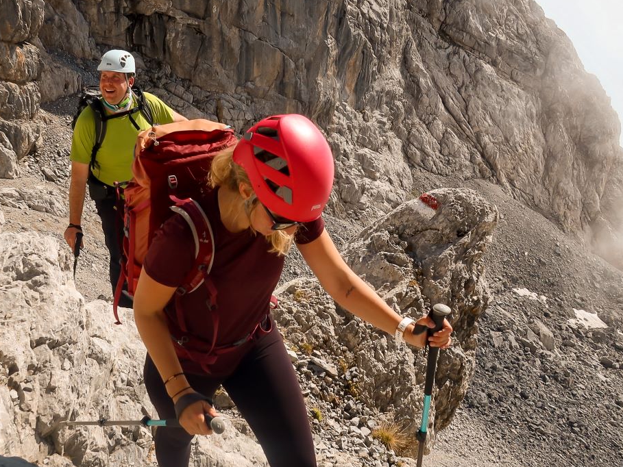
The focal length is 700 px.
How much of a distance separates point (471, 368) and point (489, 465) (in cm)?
922

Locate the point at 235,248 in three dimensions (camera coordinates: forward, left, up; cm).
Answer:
(320, 35, -7)

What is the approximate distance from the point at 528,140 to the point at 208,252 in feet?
160

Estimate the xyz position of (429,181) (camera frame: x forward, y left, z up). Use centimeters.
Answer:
(4171, -683, 309)

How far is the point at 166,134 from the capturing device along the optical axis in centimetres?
326

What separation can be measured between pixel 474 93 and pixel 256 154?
45714 millimetres

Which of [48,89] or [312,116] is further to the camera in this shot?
[312,116]

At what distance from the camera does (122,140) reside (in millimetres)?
5612

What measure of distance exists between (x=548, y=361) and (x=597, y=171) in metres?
35.0

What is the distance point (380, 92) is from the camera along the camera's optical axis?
41038 millimetres

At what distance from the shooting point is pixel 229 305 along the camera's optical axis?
3.28 meters

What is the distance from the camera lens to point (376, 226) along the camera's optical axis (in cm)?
1084

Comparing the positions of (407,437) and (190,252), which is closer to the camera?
(190,252)

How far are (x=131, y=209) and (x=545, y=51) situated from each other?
5356 cm

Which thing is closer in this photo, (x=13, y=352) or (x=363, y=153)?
(x=13, y=352)

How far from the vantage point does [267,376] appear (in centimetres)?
347

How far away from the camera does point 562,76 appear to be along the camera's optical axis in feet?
173

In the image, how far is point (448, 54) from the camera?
46164 mm

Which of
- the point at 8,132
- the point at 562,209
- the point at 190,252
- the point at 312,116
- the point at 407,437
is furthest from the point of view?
the point at 562,209

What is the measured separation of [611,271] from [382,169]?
12.3 m

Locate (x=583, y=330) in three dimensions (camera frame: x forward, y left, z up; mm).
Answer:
(27559, -10170, -3603)

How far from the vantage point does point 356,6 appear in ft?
128

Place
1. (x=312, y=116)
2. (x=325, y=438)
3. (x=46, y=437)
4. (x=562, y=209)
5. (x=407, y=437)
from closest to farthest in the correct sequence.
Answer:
(x=46, y=437), (x=325, y=438), (x=407, y=437), (x=312, y=116), (x=562, y=209)
